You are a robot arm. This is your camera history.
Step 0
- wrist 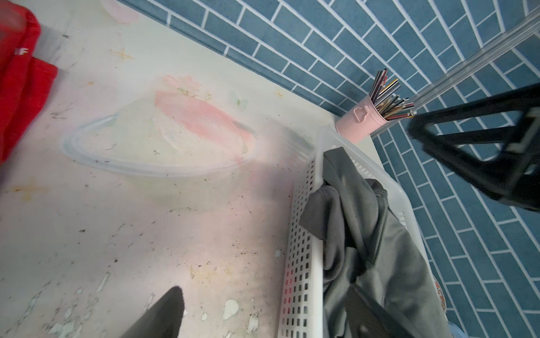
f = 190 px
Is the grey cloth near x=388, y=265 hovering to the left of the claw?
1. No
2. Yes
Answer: 1
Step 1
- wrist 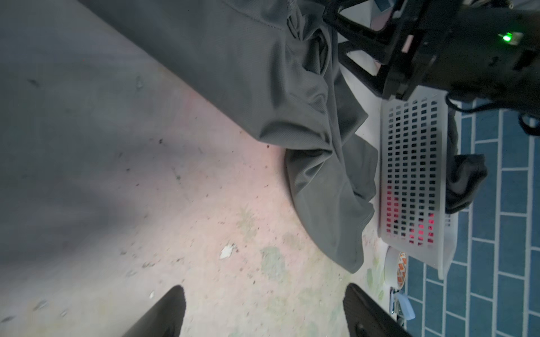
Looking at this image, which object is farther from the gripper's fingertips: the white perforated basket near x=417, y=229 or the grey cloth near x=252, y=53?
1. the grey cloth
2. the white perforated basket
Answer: 2
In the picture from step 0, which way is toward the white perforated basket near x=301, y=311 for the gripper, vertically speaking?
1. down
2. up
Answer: 1
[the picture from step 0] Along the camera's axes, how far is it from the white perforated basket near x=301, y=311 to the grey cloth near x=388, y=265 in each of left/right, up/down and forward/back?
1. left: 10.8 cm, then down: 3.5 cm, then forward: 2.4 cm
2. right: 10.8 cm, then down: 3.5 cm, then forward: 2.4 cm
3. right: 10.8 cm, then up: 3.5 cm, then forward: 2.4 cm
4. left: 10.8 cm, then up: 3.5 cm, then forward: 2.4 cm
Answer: 3
